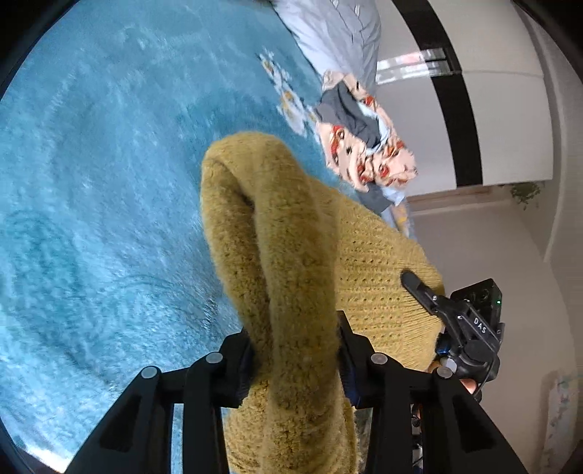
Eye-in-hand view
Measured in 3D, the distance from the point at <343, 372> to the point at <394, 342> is 11.5 centimeters.
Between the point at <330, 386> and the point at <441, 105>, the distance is 192.2 centimeters.
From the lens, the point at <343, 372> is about 8.2 centimeters away.
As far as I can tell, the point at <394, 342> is 17.2 centimeters from the camera.
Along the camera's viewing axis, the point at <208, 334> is 14.4 centimeters out.
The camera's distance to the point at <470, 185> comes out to 145.9 centimeters.
